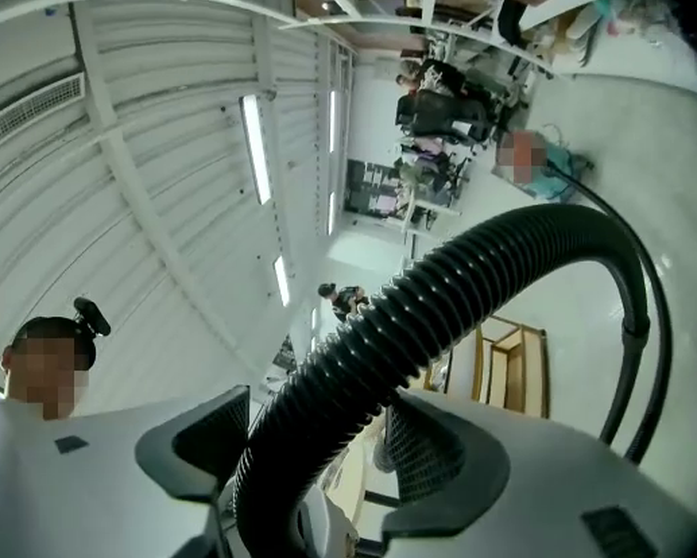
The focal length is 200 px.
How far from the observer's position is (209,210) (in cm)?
199.5

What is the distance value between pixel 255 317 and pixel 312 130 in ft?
13.478

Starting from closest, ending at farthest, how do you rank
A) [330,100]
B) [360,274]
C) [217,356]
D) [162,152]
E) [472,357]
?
[472,357]
[162,152]
[217,356]
[330,100]
[360,274]

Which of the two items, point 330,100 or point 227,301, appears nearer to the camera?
point 227,301

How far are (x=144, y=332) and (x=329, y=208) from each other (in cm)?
471.1

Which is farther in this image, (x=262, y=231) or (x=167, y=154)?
(x=262, y=231)

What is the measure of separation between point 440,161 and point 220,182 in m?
3.098

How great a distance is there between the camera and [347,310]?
8.290ft

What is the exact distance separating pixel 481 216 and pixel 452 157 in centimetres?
252.3

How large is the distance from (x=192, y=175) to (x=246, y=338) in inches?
114.62

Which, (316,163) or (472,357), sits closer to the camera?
(472,357)

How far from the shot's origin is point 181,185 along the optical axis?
5.018ft

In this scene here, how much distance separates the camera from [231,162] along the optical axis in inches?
81.50

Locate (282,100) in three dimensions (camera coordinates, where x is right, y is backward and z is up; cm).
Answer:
(-92.0, -255.0, 286.1)

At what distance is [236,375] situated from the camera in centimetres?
334.3

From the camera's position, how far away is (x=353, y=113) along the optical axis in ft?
16.084

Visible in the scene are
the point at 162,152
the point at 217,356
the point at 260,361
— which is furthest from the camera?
the point at 260,361

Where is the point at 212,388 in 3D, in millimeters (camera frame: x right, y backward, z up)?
(-2201, -2643, -1841)

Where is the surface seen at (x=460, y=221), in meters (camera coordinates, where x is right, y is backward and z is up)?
(1.689, -2.923, 0.854)

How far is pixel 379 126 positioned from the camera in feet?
16.444

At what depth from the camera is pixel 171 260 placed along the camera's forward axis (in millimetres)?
1461

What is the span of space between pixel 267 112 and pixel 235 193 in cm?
121.2

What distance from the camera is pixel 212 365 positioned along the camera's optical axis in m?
2.587
